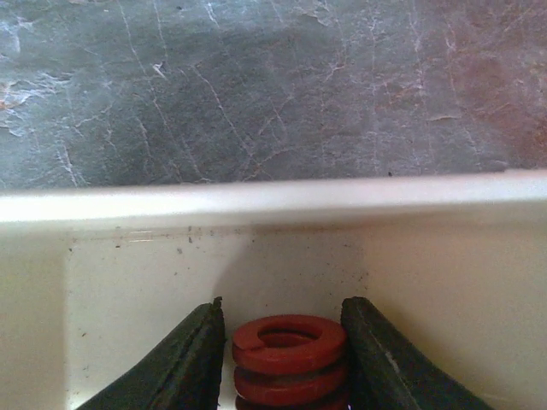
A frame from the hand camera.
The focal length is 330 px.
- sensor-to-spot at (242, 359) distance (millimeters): 81
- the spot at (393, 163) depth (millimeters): 110
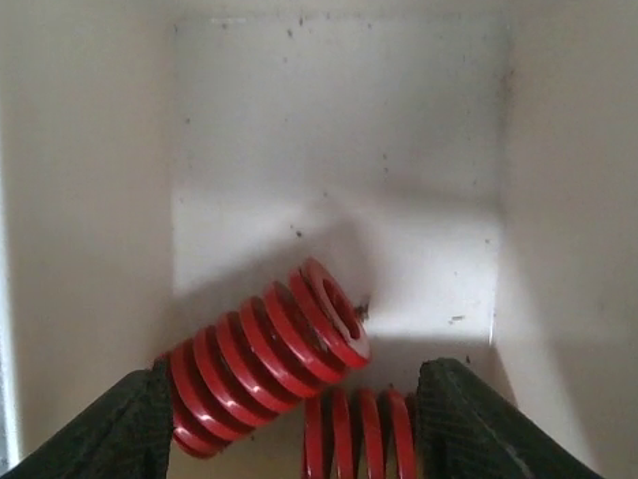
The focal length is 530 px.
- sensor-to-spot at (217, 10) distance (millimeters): 131
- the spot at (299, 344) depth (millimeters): 123
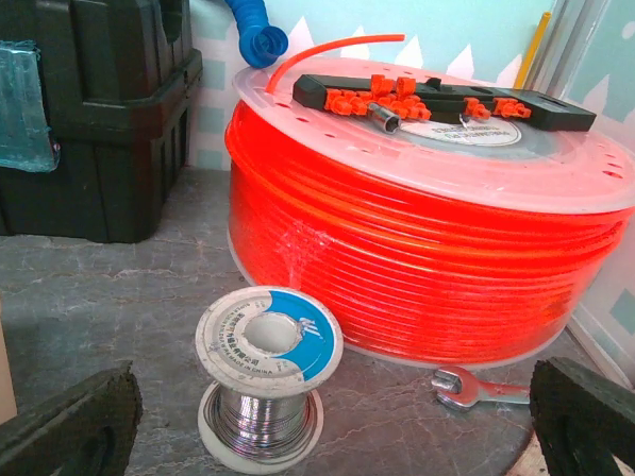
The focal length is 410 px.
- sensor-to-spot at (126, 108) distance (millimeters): 248
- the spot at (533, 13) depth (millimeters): 431
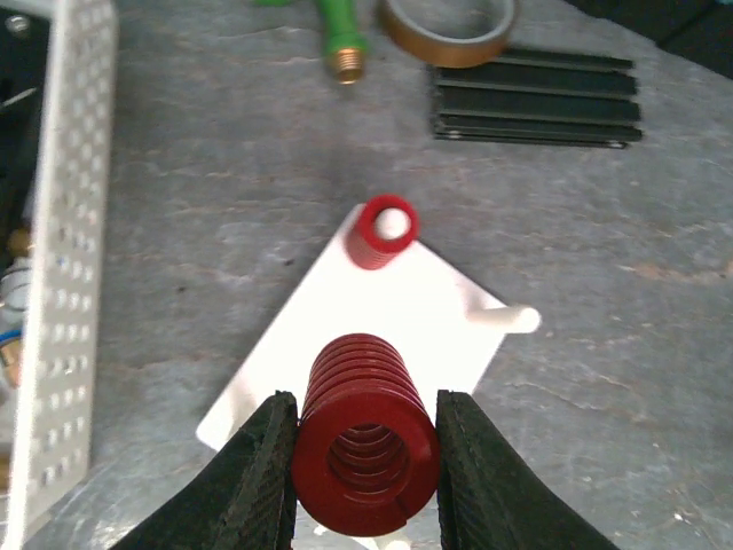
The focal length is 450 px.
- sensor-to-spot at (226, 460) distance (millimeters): 68
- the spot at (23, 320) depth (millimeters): 238
